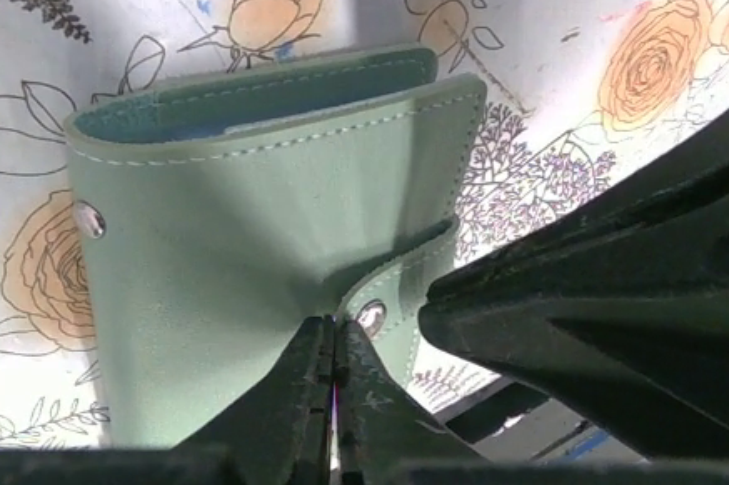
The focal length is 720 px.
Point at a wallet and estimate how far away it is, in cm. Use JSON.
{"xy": [267, 177], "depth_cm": 11.9}
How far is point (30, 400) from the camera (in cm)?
14.6
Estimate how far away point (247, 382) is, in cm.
15.1
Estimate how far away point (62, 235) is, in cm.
12.8
